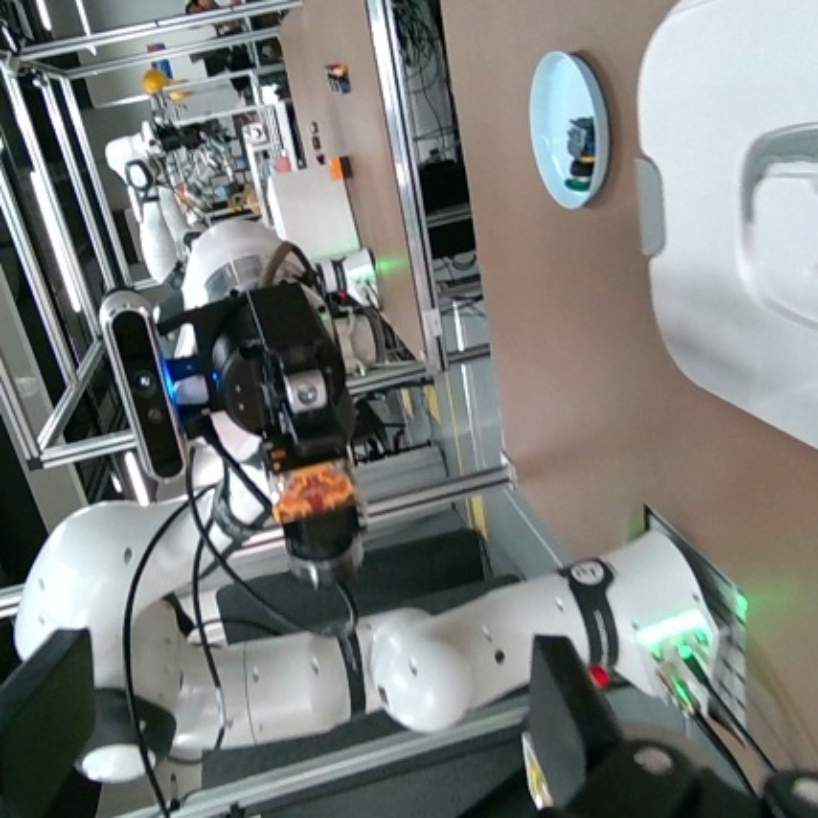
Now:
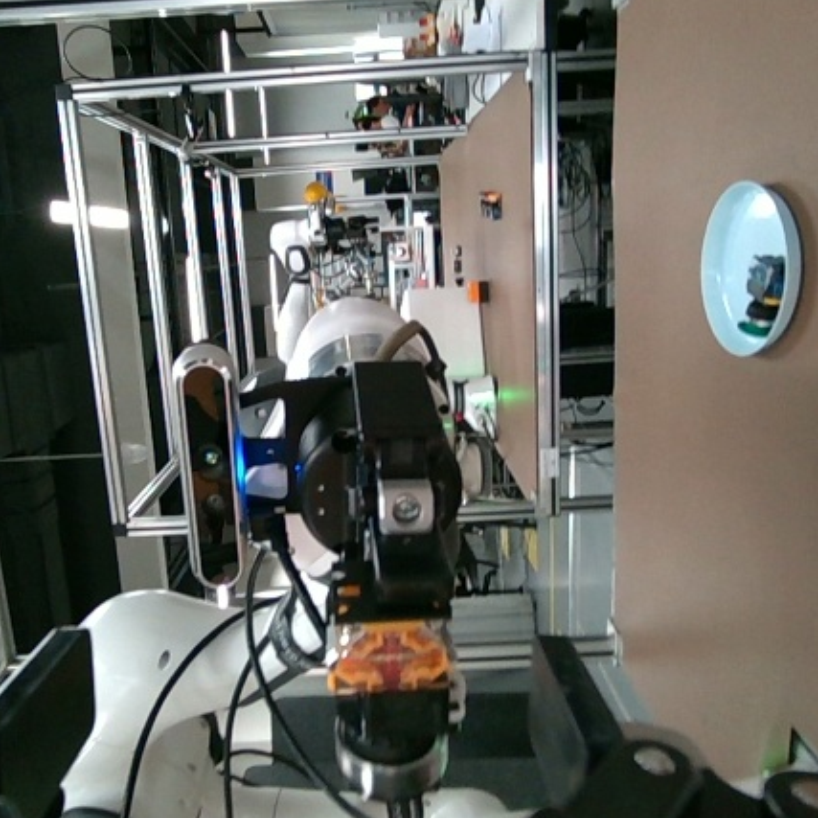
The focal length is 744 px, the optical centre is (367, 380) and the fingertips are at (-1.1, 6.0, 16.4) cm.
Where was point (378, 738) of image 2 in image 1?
[315, 546]
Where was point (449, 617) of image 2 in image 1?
[350, 467]
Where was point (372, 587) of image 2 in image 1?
[293, 448]
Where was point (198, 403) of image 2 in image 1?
[126, 340]
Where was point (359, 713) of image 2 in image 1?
[300, 531]
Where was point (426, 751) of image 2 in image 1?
[347, 547]
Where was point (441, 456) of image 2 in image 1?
[325, 351]
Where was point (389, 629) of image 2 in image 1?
[309, 472]
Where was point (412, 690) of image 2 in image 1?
[332, 510]
